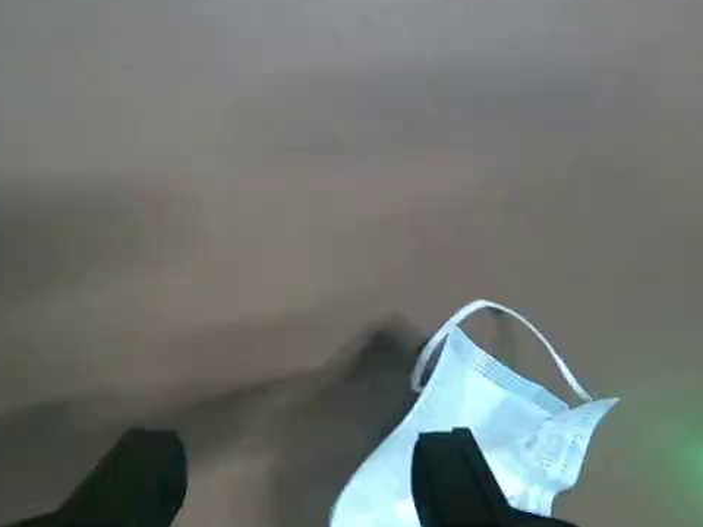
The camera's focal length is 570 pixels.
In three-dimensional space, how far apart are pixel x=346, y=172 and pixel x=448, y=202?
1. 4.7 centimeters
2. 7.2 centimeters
1. 4.7 centimeters
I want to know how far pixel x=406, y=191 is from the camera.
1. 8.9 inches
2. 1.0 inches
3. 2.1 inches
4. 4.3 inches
1. 8.9 inches
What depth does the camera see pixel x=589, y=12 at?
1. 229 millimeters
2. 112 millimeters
1. 229 millimeters
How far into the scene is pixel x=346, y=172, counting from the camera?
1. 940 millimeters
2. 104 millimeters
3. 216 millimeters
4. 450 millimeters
3. 216 millimeters
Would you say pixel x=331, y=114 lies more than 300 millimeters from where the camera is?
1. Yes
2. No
2. No
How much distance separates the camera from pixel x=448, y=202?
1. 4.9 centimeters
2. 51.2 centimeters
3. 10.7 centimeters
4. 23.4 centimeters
4. 23.4 centimeters
